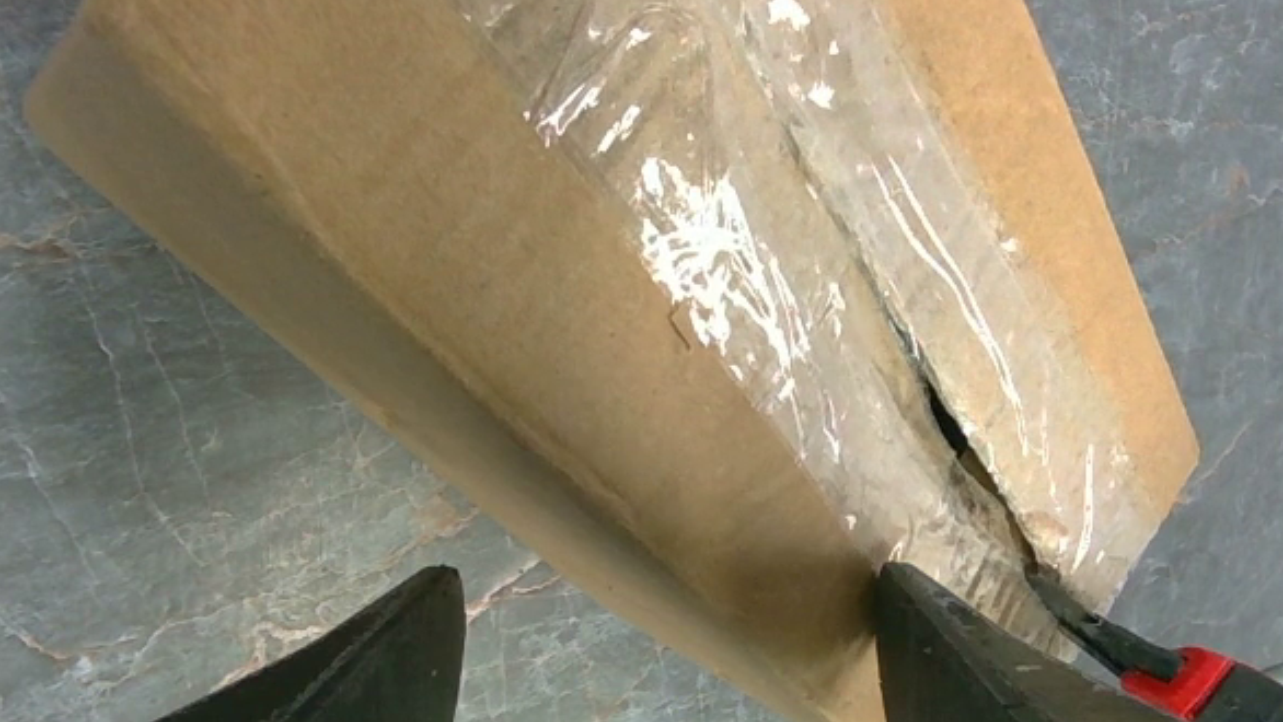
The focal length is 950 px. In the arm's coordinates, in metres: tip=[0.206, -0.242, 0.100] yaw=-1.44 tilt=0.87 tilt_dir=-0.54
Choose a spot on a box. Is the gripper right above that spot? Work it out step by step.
Box: pixel (609, 272)
Spot straight below the gripper: (663, 589)
Gap right in the image ≈ -0.025 m
Gap up in the image ≈ 0.050 m
Image right, in the arm's axes = (cos(yaw), sin(yaw)) = (cos(-1.44), sin(-1.44)) = (0.130, -0.991)
Image up, in the arm's axes = (-sin(yaw), cos(yaw)) = (0.991, 0.130)
Move = gap right × image right + gap up × image up = -0.025 × (0.130, -0.991) + 0.050 × (0.991, 0.130) = (0.046, 0.031) m
New position = tip + move = (0.206, -0.242) + (0.046, 0.031) = (0.252, -0.211) m
Distance to move = √(0.046² + 0.031²) = 0.055 m
Lined up (within 0.02 m)? 0.055 ≥ 0.02, so no
